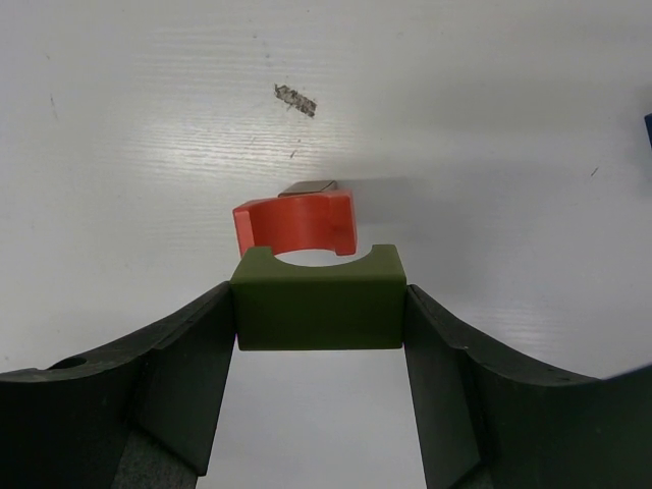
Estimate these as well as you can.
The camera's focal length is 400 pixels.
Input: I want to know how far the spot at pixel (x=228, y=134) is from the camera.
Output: 27.7 cm
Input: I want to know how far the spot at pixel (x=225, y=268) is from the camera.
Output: 30.2 cm
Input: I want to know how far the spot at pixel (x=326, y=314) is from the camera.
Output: 13.7 cm
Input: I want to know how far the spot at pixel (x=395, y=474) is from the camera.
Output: 33.6 cm
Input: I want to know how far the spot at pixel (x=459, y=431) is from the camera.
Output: 7.9 cm
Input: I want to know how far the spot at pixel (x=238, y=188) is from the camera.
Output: 28.6 cm
